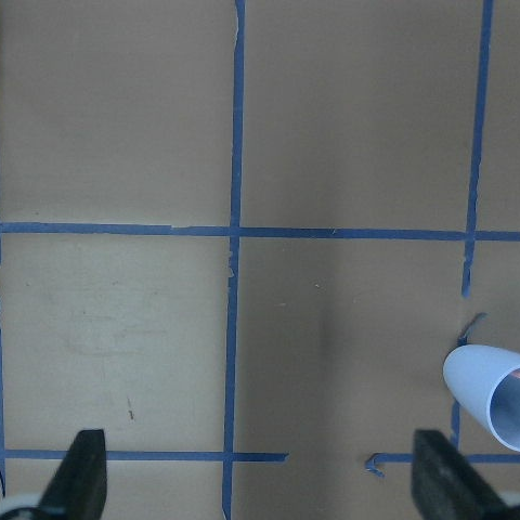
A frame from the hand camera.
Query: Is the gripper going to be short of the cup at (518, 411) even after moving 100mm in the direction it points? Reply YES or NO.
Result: YES
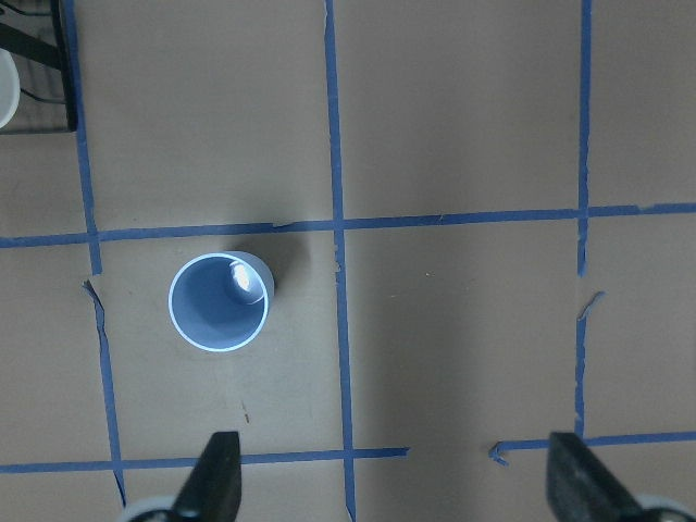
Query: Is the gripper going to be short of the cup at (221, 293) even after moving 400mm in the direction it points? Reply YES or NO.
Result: NO
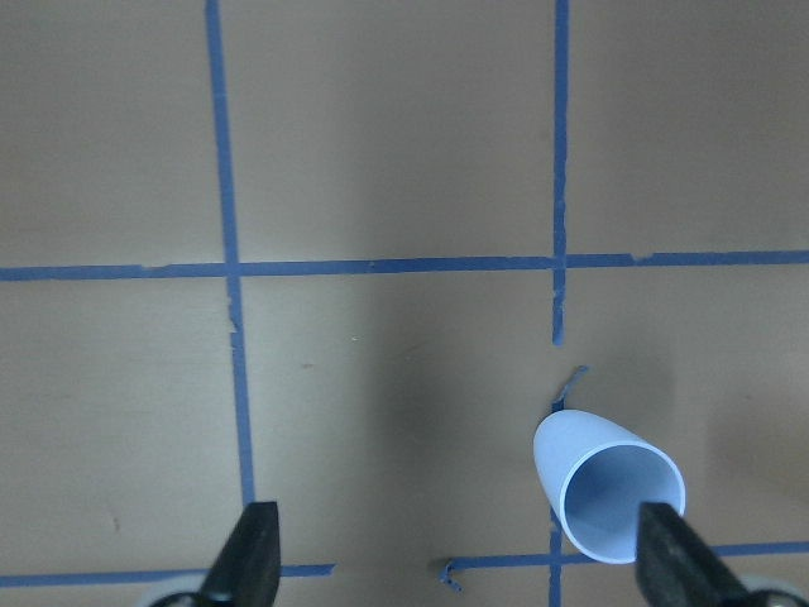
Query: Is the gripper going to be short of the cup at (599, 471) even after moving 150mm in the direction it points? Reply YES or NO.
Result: YES
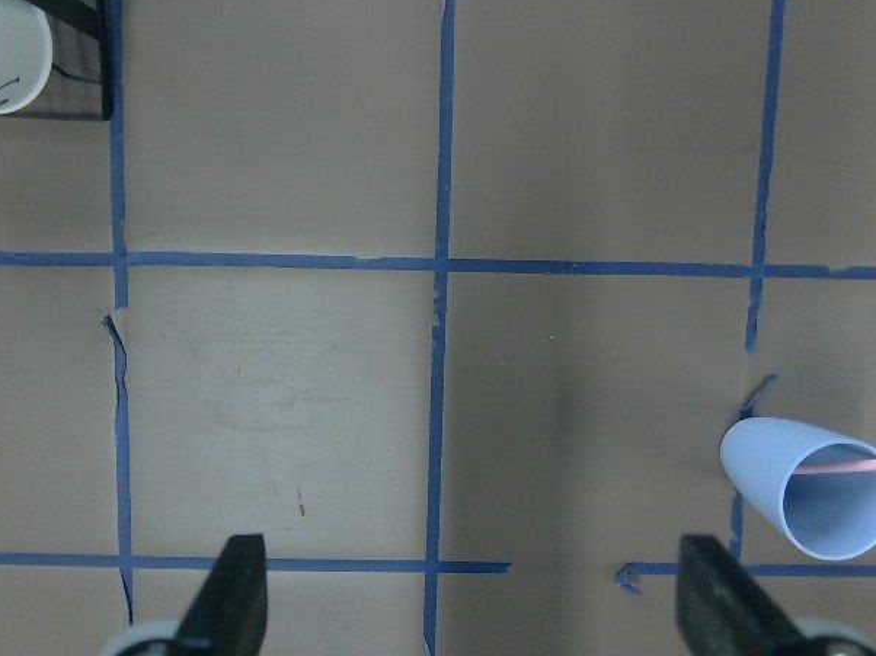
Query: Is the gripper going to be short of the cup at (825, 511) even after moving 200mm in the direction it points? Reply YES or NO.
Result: YES
